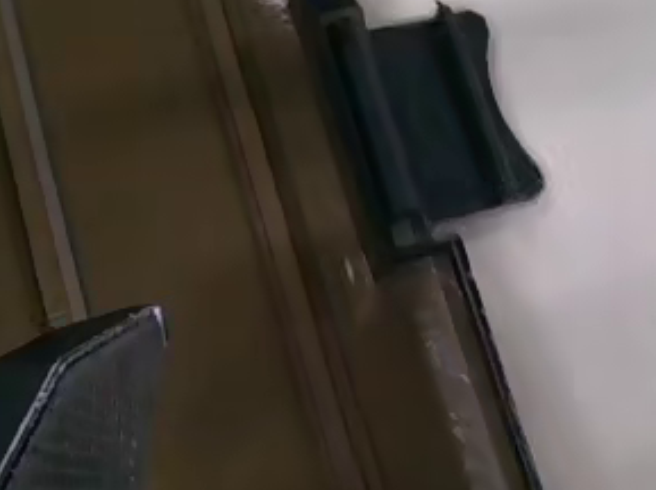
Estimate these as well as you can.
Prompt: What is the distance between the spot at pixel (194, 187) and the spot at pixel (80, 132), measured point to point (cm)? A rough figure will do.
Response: 2

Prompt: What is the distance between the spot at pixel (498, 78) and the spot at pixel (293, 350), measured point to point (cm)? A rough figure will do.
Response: 5

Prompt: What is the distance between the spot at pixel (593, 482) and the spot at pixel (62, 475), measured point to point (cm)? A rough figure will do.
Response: 7

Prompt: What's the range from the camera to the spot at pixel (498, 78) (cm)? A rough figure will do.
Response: 14

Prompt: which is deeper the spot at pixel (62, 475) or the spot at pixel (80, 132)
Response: spot at pixel (80, 132)

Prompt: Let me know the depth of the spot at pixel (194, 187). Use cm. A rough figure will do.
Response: 13

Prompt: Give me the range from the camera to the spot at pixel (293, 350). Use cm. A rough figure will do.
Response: 12

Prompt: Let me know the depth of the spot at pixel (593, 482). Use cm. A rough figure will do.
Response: 12

